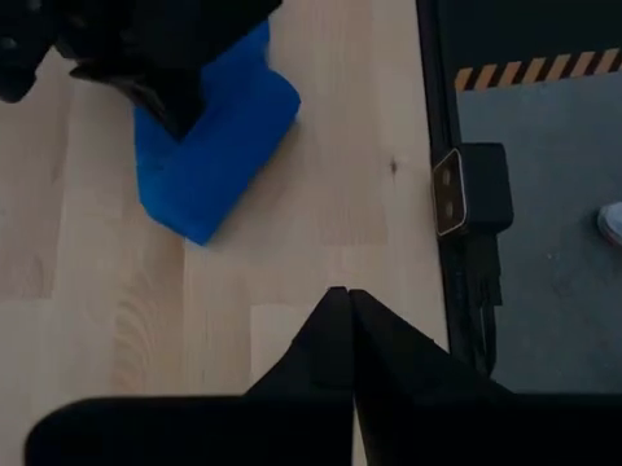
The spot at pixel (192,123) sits 26 centimeters from the camera.
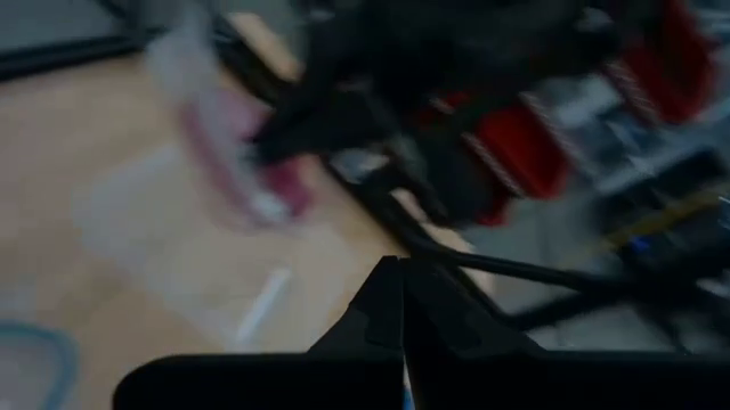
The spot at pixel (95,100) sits 40 centimeters from the camera.
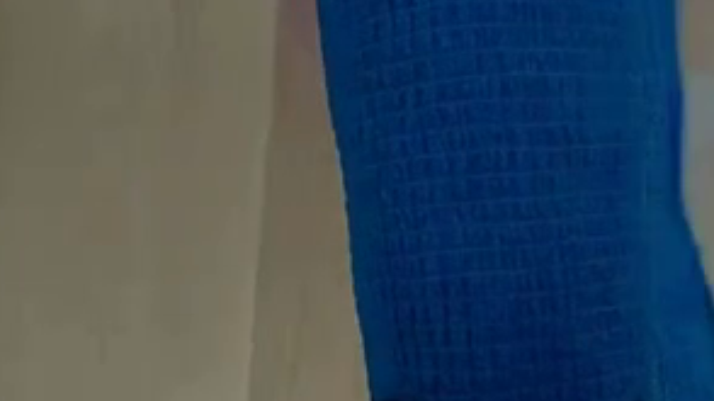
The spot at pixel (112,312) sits 34 centimeters from the camera.
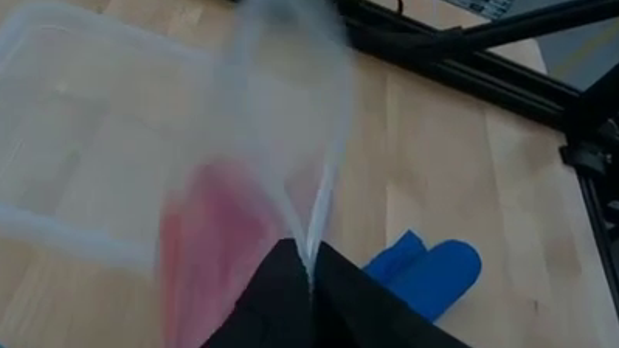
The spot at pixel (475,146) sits 57 centimeters from the camera.
